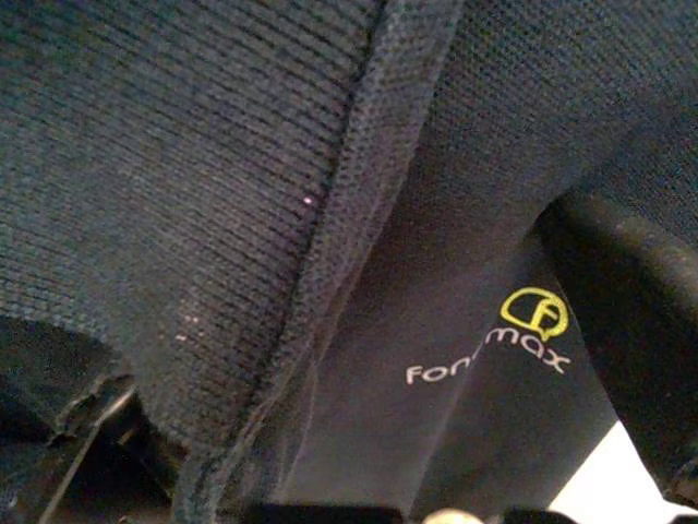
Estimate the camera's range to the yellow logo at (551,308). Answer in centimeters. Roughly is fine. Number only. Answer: 12
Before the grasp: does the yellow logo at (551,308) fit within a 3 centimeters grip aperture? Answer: Yep.
